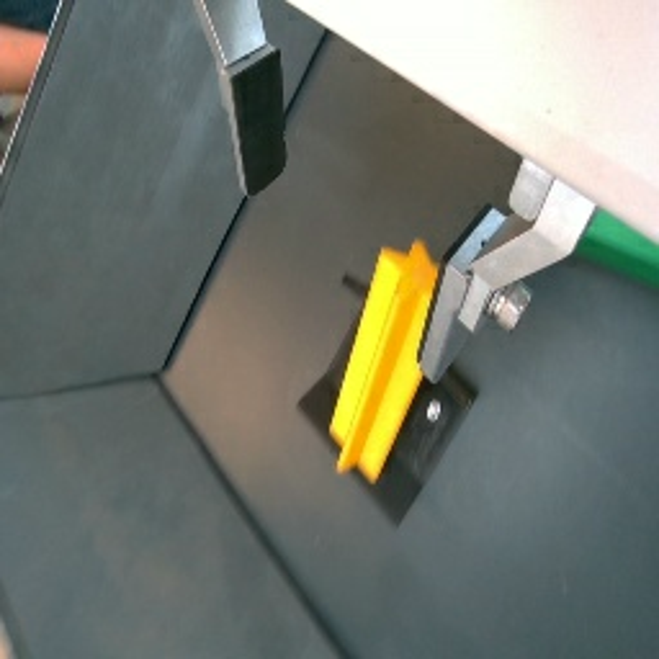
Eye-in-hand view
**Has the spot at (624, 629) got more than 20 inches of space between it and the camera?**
no

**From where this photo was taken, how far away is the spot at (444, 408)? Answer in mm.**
Its depth is about 349 millimeters.

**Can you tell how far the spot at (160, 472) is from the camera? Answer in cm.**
About 43.8 centimeters.

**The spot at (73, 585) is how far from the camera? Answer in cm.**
About 37.8 centimeters.

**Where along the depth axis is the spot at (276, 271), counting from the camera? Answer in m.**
Roughly 0.433 meters from the viewpoint.

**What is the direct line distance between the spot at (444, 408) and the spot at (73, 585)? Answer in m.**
My estimate is 0.368 meters.

